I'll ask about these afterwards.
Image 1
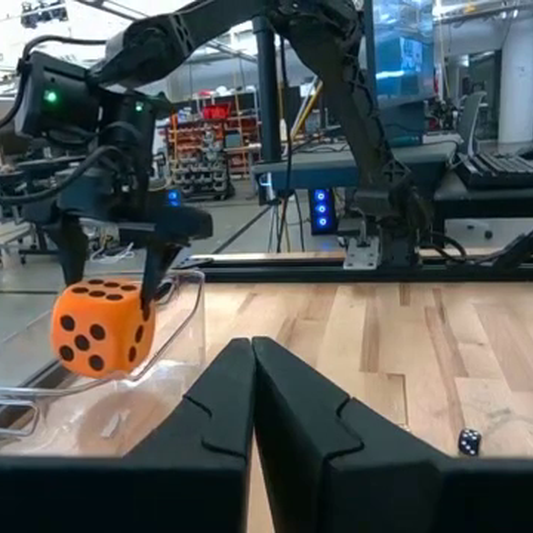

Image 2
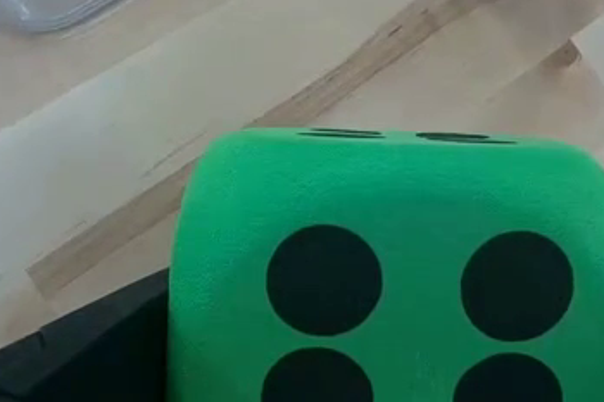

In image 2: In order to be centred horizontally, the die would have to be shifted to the left.
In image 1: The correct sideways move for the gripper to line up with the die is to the left.
